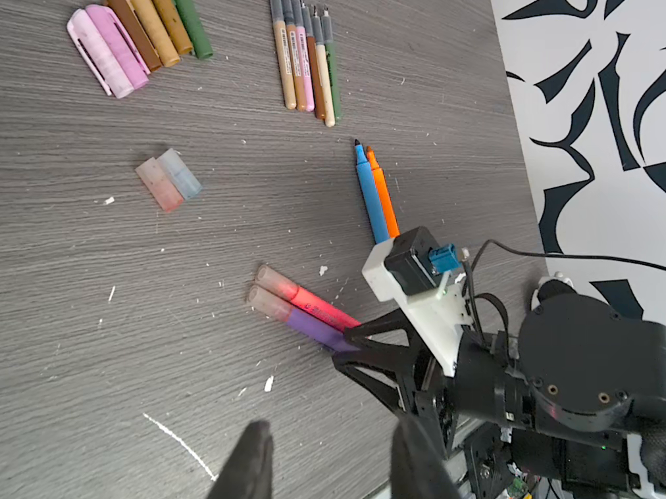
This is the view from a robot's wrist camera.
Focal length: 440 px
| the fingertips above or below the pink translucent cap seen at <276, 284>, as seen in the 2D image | below |
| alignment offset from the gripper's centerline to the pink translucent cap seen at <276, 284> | 4.0 centimetres to the left / 13.8 centimetres down |
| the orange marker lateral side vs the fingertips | right |
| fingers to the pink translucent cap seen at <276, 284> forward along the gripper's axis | 23.8 centimetres |
